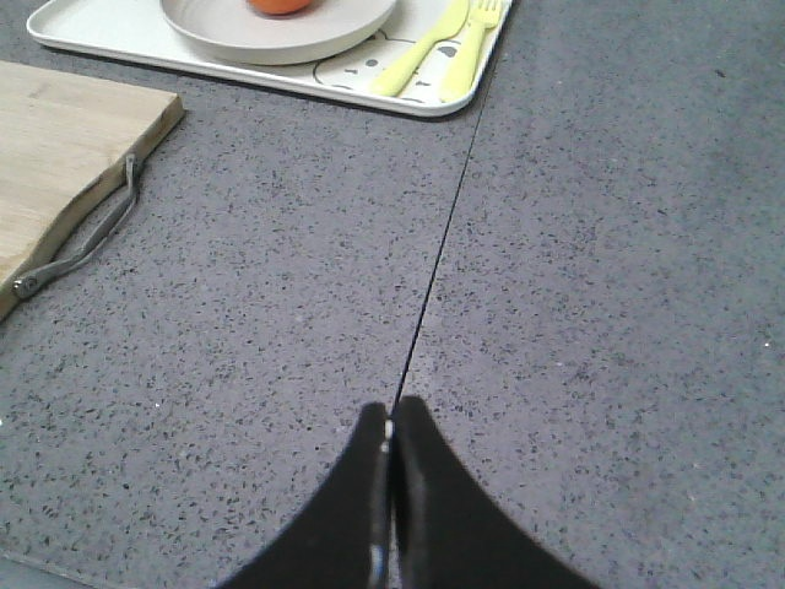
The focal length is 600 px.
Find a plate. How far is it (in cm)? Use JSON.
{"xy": [227, 30], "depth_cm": 50.9}
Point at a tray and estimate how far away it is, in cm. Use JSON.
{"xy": [120, 30], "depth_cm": 50.9}
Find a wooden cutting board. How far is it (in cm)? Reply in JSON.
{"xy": [69, 128], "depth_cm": 40.4}
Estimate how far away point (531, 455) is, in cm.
27.3
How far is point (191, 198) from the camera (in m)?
0.382
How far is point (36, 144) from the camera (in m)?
0.394
